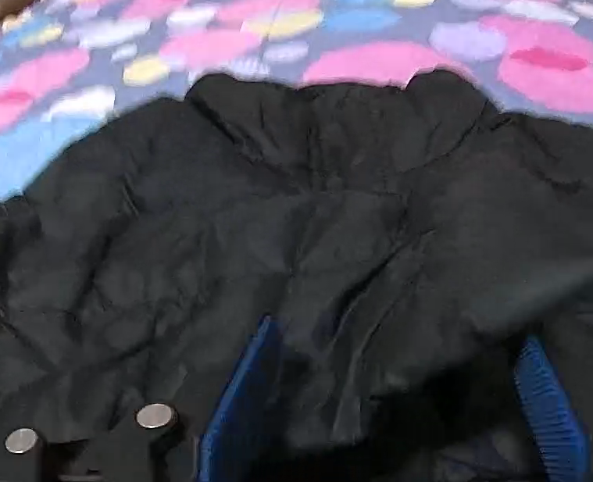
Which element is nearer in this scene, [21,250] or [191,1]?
[21,250]

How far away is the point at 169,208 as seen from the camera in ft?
0.847

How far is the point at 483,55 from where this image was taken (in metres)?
0.436

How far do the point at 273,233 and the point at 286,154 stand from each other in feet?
0.270

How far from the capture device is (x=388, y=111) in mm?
306

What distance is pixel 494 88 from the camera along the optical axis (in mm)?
386

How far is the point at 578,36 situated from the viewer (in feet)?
1.575

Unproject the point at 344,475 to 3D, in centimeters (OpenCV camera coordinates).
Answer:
(1.3, 8.0, 15.0)

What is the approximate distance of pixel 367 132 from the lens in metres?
0.297

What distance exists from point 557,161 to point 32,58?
683 millimetres

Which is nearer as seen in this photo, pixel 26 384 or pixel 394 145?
pixel 26 384

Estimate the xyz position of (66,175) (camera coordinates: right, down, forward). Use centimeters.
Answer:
(-14.7, -3.8, 27.8)

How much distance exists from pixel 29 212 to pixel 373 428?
9.05 inches

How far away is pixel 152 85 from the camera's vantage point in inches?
17.67

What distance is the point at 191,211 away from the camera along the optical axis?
0.836 ft

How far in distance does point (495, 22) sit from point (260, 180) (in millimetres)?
423

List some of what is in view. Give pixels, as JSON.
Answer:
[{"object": "sleeve", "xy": [395, 322]}]

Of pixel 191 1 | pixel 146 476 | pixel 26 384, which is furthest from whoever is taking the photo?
pixel 191 1
